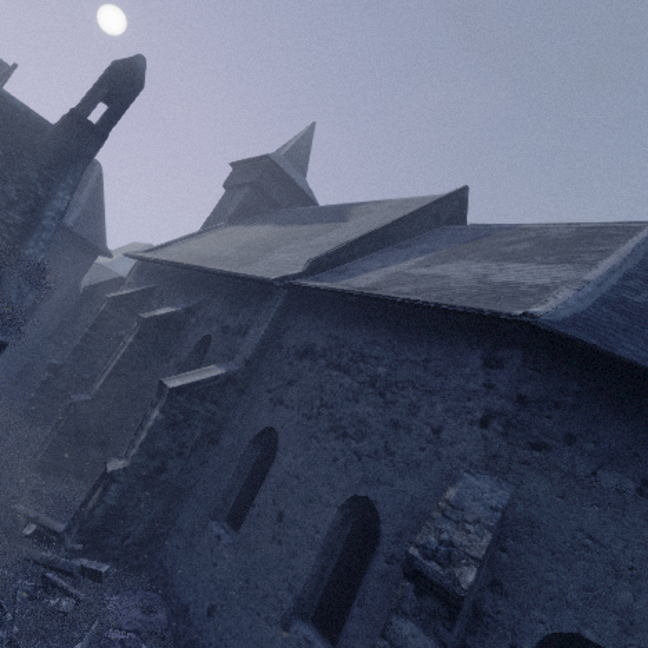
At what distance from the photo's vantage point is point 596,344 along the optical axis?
18.4 ft

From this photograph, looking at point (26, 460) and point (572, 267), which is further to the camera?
point (26, 460)

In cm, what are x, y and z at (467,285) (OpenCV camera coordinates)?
(269, -75, 816)

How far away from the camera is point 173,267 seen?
1719 centimetres

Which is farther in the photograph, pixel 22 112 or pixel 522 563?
pixel 22 112

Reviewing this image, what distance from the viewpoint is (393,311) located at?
8480 millimetres

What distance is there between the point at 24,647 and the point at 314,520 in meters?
4.37

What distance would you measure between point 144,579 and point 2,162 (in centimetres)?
1131

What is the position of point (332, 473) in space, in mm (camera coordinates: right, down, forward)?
(155, 2458, 7698)

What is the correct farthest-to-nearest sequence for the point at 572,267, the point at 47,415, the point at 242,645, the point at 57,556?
the point at 47,415, the point at 57,556, the point at 572,267, the point at 242,645

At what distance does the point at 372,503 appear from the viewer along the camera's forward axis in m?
7.16

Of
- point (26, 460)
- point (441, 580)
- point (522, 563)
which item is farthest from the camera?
point (26, 460)

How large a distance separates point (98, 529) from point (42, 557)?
0.94 m

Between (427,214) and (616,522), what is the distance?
9.82 metres

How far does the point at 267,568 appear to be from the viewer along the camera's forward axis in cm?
772

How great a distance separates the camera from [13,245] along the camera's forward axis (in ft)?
36.4

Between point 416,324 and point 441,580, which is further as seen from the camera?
point 416,324

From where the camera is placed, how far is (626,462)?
5.84 metres

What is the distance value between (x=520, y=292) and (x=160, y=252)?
675 inches

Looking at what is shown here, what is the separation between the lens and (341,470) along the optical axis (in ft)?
24.9

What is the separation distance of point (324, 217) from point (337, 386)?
1038 centimetres

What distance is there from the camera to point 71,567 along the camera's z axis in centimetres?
852

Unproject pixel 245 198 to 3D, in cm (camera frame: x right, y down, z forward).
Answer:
(-421, -686, 2338)
